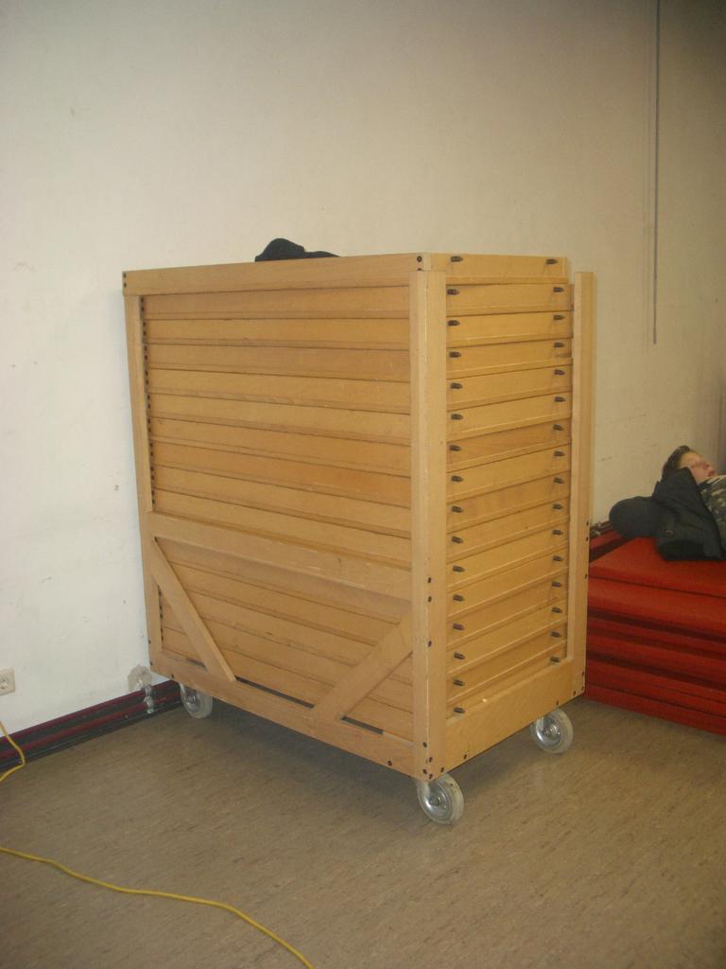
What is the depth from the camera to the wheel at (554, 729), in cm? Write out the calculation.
Opposite edges: (545, 715), (563, 752)
True span parallel to the image plane ~ 13.6 cm
Apparent span = sqrt((563 - 545)**2 + (752 - 715)**2) = 41 px
Focal length ~ 980 px
Distance = focal length * true span / apparent span = 980 * 13.6 / 41 = 325.1 cm
